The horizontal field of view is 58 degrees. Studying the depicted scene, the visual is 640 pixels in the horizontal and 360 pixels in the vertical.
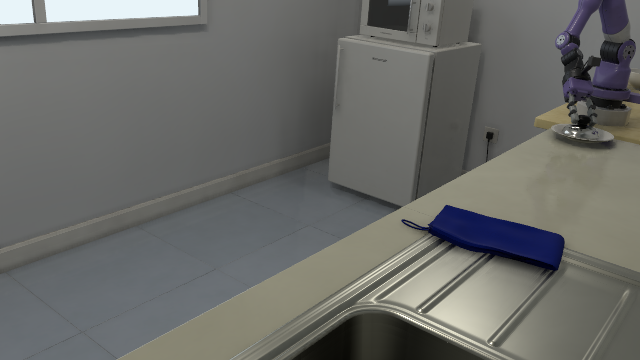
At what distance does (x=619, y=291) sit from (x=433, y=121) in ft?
7.256

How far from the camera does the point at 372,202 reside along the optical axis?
3.196 meters

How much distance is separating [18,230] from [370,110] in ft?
5.644

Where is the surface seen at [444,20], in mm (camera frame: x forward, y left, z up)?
(2854, -609, 781)

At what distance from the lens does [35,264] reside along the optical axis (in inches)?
93.63

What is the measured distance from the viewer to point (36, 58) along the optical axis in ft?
7.180

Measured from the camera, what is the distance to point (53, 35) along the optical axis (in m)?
2.215

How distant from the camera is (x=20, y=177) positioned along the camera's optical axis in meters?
2.266

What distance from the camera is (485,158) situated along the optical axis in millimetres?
3383

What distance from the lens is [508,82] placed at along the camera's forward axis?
318.8 cm

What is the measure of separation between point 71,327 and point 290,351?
1.634 metres

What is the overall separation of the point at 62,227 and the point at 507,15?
243.3 centimetres

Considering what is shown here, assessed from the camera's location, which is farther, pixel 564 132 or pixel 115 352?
pixel 115 352

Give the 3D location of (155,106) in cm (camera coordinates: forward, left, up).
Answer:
(266.9, 75.3, 33.6)

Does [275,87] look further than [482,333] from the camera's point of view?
Yes

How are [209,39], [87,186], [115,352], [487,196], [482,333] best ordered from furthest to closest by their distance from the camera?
[209,39]
[87,186]
[115,352]
[487,196]
[482,333]

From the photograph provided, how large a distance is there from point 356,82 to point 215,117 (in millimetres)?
751

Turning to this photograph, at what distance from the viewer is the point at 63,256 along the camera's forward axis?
245.1 centimetres

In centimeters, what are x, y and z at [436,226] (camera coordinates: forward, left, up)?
(91.1, -18.2, -7.3)

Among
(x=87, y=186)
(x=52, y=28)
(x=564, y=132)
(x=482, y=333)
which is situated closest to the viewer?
(x=482, y=333)

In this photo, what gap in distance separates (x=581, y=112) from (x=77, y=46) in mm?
1854

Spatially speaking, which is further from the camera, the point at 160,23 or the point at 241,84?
the point at 241,84

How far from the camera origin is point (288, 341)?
64.5 centimetres
